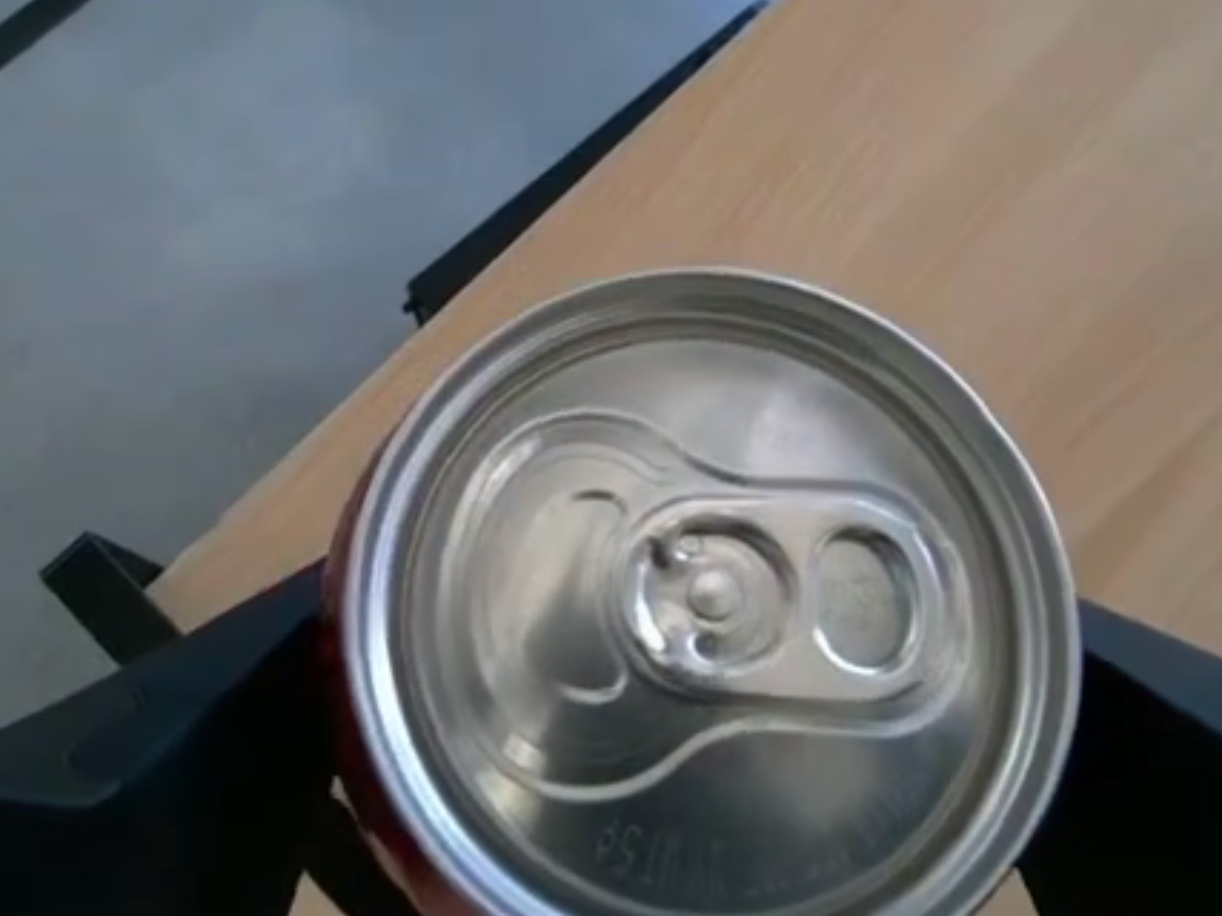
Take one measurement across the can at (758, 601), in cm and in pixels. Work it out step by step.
Real size ≈ 6.0 cm
Edges: (327, 604), (1074, 599)
Size in pixels = √((1074 − 327)² + (604 − 599)²) = 747 px
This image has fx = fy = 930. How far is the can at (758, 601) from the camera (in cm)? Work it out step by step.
Depth = focal length × real size / size in pixels = 930 × 6.0 / 747 = 7.5 cm
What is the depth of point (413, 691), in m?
0.071
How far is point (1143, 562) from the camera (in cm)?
19.4
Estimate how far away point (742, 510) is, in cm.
7.8
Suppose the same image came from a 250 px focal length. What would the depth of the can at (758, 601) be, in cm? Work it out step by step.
Depth = focal length × real size / size in pixels = 250 × 6.0 / 747 = 2.0 cm
